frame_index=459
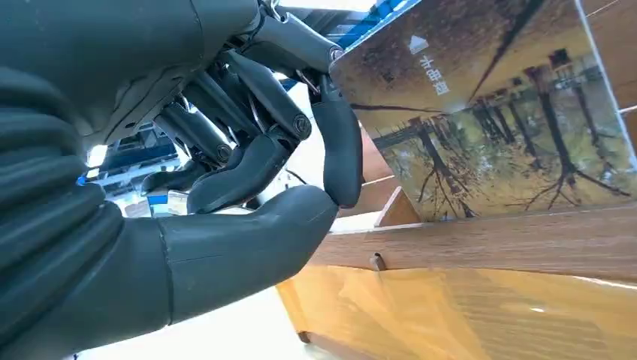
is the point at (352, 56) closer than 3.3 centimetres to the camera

No

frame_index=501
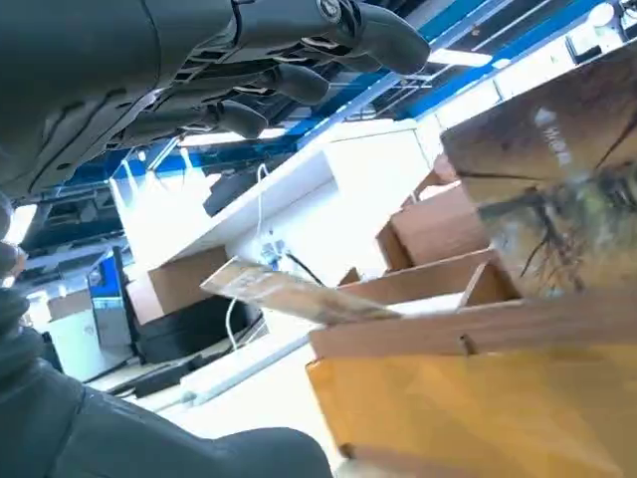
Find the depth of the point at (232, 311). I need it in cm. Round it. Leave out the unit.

108

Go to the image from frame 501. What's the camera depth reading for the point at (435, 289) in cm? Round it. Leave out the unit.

18

